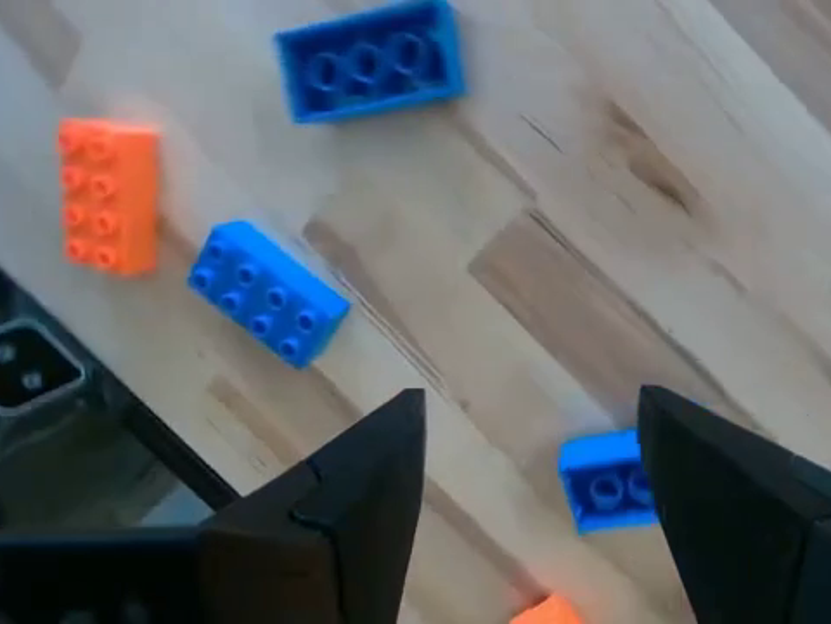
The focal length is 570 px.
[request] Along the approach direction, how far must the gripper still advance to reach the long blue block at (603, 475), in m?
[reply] roughly 0.098 metres
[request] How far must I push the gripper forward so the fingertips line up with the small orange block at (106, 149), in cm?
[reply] roughly 14.8 centimetres
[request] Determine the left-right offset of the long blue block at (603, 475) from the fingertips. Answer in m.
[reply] 0.038 metres right
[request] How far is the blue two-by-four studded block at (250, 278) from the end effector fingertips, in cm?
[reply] roughly 17.4 centimetres
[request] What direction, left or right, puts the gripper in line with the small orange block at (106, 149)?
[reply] left
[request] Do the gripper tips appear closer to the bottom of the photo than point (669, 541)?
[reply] no
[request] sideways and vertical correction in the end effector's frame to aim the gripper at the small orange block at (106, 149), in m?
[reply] 0.170 metres left, 0.038 metres up
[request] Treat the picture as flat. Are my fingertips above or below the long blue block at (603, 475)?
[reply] above
